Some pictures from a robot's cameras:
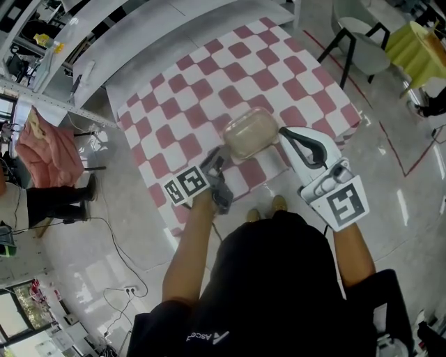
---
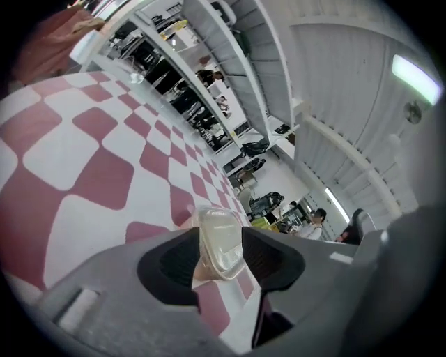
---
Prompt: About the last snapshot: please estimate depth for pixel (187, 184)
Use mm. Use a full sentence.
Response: Measured from the camera, pixel (187, 184) is 265 mm away.

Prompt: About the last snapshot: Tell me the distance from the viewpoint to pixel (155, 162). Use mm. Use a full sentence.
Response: Pixel (155, 162) is at a depth of 201 mm.

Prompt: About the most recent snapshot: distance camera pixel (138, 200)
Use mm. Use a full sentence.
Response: The depth of pixel (138, 200) is 124 mm.

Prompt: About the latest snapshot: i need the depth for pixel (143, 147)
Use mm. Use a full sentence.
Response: The depth at pixel (143, 147) is 188 mm.

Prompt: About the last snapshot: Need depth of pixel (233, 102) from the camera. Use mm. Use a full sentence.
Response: The camera sees pixel (233, 102) at a depth of 4623 mm.

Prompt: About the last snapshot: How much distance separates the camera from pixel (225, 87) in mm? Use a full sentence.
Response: Relative to the camera, pixel (225, 87) sits at a depth of 5646 mm.

